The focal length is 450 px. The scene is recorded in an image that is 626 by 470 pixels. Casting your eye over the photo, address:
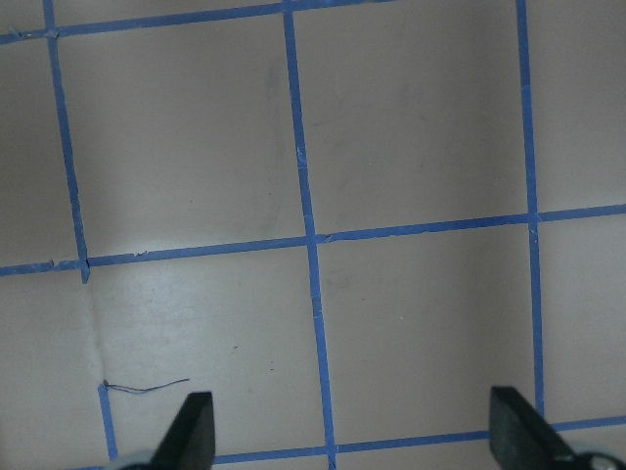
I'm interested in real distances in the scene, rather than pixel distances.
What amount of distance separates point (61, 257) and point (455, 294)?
428 mm

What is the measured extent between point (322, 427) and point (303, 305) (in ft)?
0.468

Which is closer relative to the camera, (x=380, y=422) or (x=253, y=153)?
(x=253, y=153)

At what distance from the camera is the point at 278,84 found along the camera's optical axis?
1.540ft

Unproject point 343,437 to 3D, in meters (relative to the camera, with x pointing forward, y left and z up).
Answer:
(0.514, -0.032, -0.228)

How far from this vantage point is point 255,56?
46.6cm

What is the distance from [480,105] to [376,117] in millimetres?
109

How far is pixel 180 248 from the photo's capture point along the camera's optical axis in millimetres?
489

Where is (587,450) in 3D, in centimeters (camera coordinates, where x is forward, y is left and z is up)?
(51.5, -31.1, -24.6)

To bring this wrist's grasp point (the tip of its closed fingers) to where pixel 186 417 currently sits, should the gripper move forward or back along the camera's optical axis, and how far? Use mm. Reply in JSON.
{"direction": "back", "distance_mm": 33}

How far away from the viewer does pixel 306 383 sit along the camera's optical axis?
0.507 metres

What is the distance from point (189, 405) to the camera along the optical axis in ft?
0.440

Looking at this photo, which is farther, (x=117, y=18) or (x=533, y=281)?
(x=533, y=281)

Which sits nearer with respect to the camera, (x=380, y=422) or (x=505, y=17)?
(x=505, y=17)

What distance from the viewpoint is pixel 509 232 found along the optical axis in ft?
1.599

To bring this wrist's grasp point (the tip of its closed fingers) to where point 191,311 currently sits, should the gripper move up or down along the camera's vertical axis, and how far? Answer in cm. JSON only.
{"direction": "down", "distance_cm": 2.6}

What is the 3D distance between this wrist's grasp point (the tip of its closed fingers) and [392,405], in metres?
0.382

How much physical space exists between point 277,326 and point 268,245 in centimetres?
9.0

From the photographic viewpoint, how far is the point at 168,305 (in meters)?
0.496

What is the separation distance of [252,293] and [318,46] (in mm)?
267

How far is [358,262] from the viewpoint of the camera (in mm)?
491

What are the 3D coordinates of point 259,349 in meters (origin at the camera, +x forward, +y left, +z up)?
(0.502, 0.061, -0.126)

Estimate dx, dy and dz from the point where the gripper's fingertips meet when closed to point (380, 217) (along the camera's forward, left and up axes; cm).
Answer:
(32.5, -5.9, 7.6)

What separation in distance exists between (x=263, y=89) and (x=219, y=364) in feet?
0.985

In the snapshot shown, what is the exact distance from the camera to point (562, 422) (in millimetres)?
512
